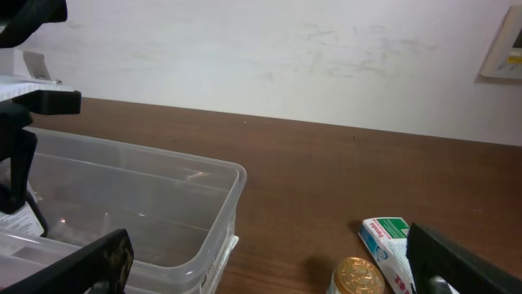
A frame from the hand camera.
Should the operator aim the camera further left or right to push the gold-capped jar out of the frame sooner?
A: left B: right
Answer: A
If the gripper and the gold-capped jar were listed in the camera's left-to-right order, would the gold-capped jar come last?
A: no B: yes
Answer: B
